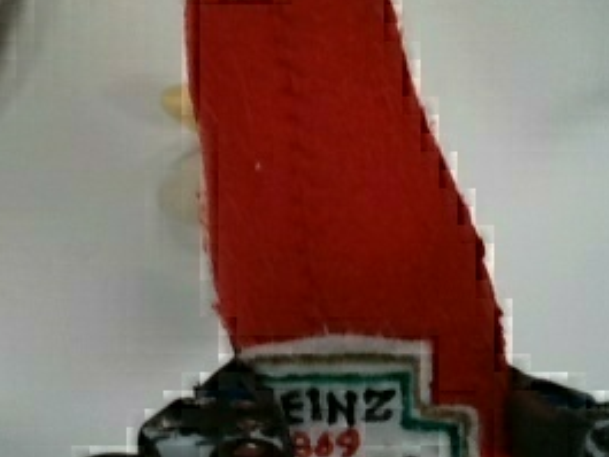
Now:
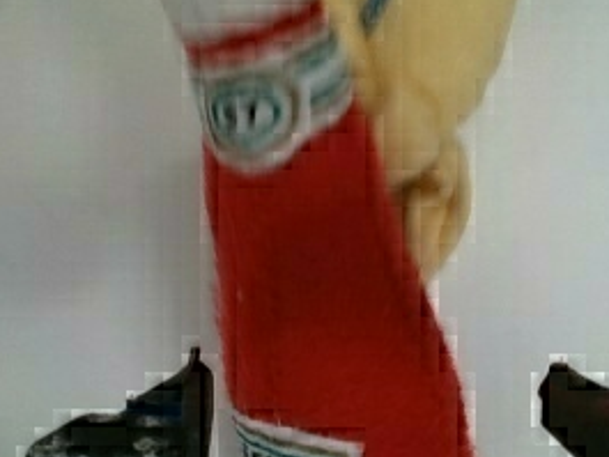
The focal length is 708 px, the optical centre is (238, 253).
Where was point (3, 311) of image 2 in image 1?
[147, 265]
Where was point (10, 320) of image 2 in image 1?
[153, 270]
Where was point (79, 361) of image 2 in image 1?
[202, 294]
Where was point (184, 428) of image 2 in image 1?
on the gripper
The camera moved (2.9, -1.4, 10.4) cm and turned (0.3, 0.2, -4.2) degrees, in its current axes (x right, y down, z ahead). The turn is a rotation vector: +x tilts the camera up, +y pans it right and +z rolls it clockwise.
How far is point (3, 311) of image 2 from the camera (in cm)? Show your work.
Same point in image 1: (147, 265)
Lens distortion: small
Without the rotation = (147, 265) rotated by (-0.3, -0.2, 4.2) degrees = (144, 262)
Disparity in x = 144 - 3 = 141 px
Pixels from centre = 144 - 238 = -94 px
Depth = (focal length * move right - pixels from centre * move ahead) / disparity = (708 * 2.9 - (-94) * 10.4) / 141 = (2053.2 - (-977.6)) / 141 = 3030.8 / 141 = 21.5 cm
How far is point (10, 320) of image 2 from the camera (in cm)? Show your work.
Same point in image 1: (153, 270)
Lens distortion: small
Without the rotation = (153, 270) rotated by (-0.3, -0.2, 4.2) degrees = (149, 267)
Disparity in x = 149 - 10 = 139 px
Pixels from centre = 149 - 238 = -89 px
Depth = (focal length * move right - pixels from centre * move ahead) / disparity = (708 * 2.9 - (-89) * 10.4) / 139 = (2053.2 - (-925.6)) / 139 = 2978.8 / 139 = 21.4 cm
